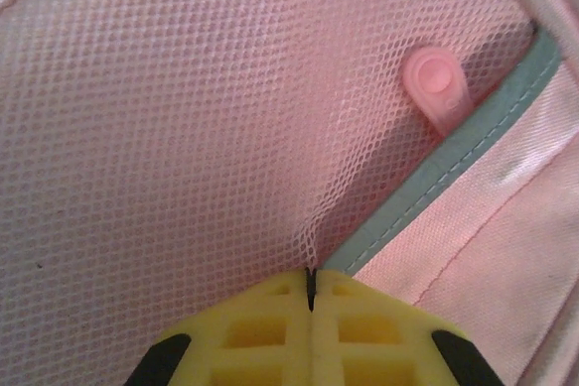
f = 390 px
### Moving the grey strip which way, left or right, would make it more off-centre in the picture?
right

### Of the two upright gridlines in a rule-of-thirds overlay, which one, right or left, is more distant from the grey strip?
left

